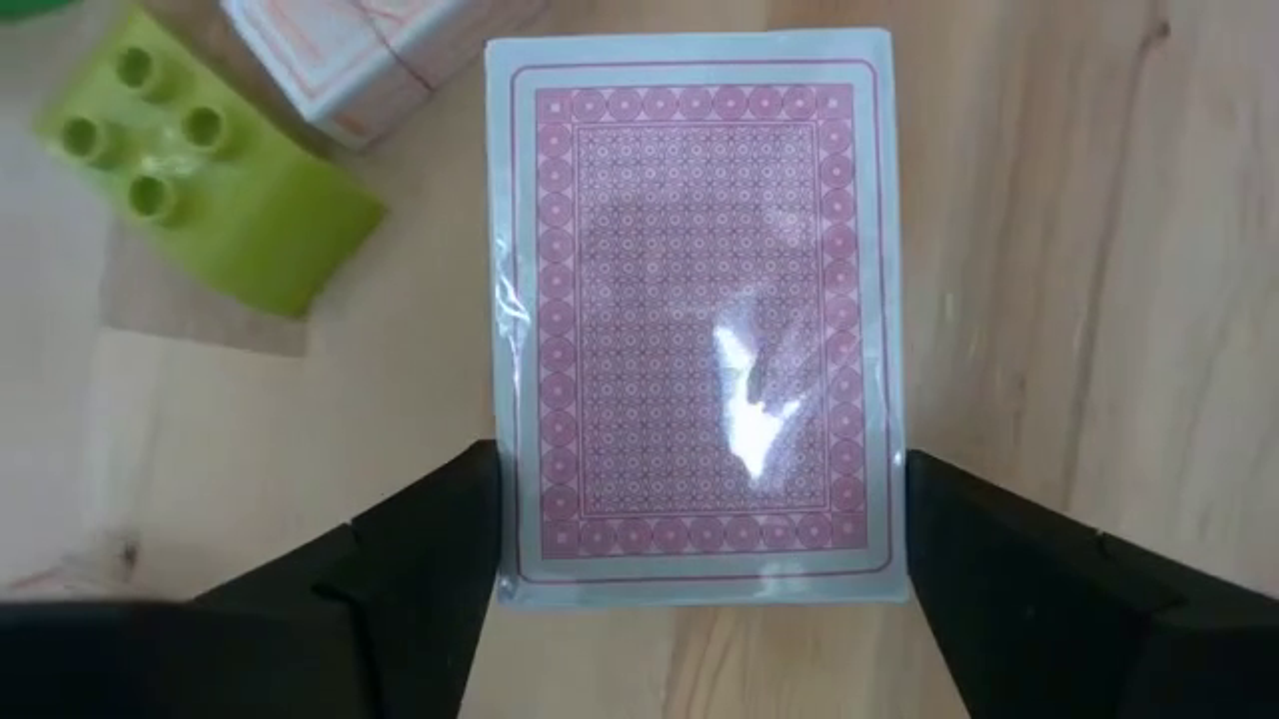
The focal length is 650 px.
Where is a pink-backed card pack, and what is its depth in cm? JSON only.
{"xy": [696, 318], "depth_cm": 10.1}
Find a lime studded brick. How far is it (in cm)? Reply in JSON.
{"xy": [196, 188], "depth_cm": 11.8}
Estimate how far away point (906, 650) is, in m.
0.136
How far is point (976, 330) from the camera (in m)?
0.133
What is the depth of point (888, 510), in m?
0.100
